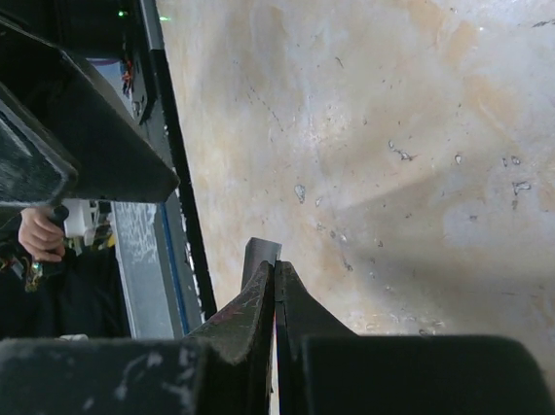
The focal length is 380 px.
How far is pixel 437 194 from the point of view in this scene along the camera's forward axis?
114 millimetres

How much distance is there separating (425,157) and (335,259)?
6.4 centimetres

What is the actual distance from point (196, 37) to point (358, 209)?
20.1 cm

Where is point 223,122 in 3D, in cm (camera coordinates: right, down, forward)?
(-3.5, -5.5, 25.3)

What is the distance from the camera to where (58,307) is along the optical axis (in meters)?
1.03

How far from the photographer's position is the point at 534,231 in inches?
3.56

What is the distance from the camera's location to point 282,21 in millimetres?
176

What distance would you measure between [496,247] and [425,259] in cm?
2.5

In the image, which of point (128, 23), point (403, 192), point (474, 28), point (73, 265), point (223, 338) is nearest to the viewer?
point (223, 338)

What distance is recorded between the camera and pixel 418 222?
122mm

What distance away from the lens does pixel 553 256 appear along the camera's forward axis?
87 millimetres

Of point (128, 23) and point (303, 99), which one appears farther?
point (128, 23)

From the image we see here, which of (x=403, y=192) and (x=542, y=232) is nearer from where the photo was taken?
(x=542, y=232)

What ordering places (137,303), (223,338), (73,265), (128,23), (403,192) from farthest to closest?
(73,265) → (137,303) → (128,23) → (403,192) → (223,338)

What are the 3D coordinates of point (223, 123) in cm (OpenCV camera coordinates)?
(-3.5, -5.5, 25.3)

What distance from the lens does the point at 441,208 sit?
0.11 m

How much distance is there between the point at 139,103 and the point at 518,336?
40.8 cm

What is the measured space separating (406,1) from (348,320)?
0.12 m

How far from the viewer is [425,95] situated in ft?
0.37

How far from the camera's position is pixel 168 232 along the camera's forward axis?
0.41 metres

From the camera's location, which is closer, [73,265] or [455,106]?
[455,106]

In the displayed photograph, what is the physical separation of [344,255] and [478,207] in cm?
6.5

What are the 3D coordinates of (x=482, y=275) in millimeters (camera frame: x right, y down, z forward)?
(57, 19, 104)
